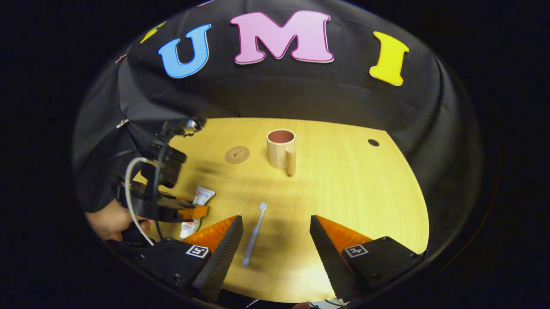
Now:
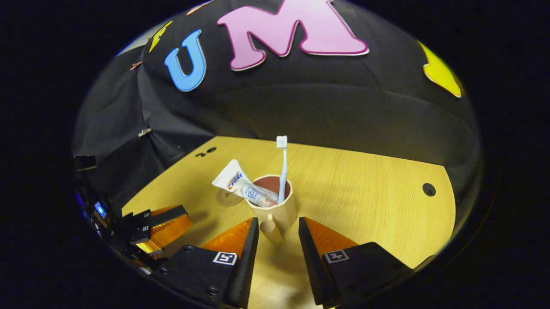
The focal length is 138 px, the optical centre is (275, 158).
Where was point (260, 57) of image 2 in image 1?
[261, 56]
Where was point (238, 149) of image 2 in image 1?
[224, 126]
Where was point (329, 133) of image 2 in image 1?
[299, 110]
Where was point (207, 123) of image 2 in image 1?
[189, 108]
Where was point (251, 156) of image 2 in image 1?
[239, 130]
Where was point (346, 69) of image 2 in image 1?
[316, 70]
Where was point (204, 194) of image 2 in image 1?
[212, 160]
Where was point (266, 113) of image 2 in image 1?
[253, 96]
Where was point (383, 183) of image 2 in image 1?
[340, 138]
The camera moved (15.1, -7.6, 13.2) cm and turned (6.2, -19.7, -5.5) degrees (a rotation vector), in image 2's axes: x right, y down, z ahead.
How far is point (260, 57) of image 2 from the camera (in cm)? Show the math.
In image 1: (261, 56)
Lens distortion: too large to triangulate
Depth: about 26.1 cm
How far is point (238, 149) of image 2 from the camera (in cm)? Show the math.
In image 1: (224, 126)
Lens distortion: too large to triangulate
Depth: about 57.2 cm
